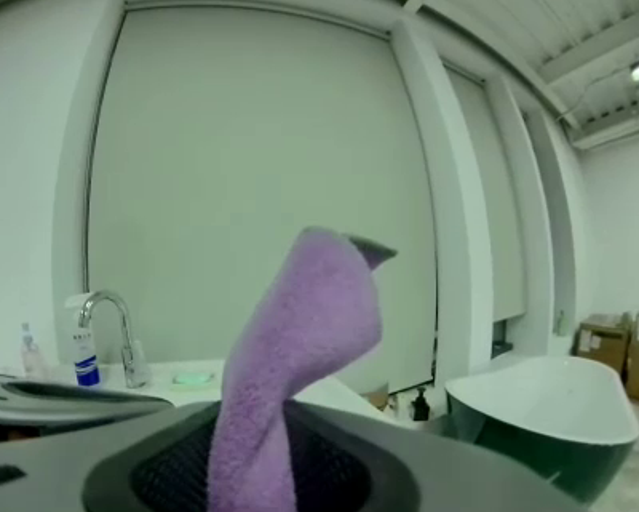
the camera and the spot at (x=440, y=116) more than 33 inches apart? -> Yep.
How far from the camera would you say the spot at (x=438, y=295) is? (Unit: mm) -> Relative to the camera, the spot at (x=438, y=295) sits at a depth of 1223 millimeters.
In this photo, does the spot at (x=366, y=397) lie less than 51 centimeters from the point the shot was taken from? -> Nope.
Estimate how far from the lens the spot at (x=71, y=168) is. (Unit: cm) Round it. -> The depth of the spot at (x=71, y=168) is 51 centimeters.
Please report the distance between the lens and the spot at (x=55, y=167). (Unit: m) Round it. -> The depth of the spot at (x=55, y=167) is 0.43 meters.
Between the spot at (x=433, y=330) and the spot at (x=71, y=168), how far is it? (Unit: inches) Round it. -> Taking depth into account, the spot at (x=71, y=168) and the spot at (x=433, y=330) are 67 inches apart.
